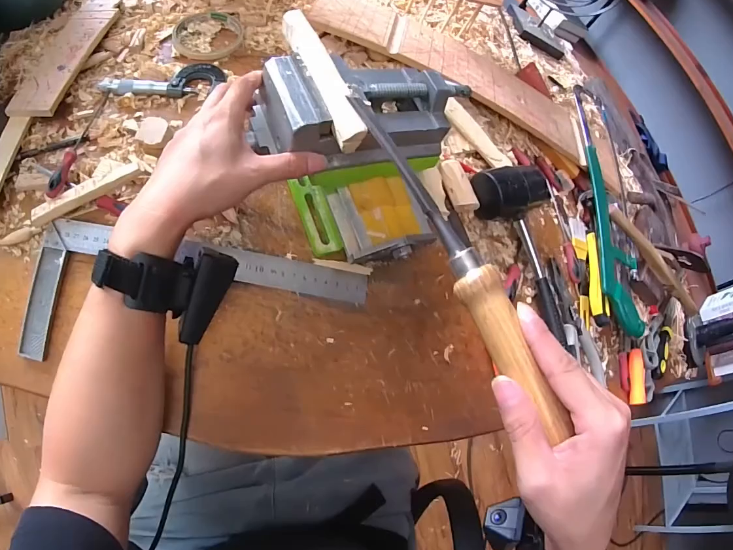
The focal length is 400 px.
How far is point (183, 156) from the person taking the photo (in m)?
0.240

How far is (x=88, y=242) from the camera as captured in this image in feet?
0.928

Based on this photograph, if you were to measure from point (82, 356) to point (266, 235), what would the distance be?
0.638 feet

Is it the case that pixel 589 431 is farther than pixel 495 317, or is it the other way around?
pixel 495 317

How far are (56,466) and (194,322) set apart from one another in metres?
0.149

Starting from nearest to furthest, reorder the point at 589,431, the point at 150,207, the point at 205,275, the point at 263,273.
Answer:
the point at 589,431 < the point at 150,207 < the point at 205,275 < the point at 263,273

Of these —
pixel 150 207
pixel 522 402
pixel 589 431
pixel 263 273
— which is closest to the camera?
pixel 589 431

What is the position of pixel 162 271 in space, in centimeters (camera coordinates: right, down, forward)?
(-12.8, -0.3, 23.0)

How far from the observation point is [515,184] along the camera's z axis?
15.97 inches

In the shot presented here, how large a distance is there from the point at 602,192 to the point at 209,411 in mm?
560

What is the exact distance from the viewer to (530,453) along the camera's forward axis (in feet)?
0.597

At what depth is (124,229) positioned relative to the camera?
22.0 cm

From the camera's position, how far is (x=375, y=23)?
0.458 m

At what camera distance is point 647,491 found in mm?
1410

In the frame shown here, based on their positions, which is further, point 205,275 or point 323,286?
point 323,286

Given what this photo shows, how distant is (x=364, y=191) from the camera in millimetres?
347

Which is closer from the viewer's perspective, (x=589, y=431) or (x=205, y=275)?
(x=589, y=431)

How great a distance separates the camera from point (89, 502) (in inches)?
7.38

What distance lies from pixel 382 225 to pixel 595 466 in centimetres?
25.0

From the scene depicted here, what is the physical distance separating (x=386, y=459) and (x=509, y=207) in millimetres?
394

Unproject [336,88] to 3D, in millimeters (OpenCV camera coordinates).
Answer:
(-18, -132, 262)

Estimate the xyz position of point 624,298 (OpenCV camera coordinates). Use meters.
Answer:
(0.349, 0.024, 0.458)

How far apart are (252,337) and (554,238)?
1.295 feet
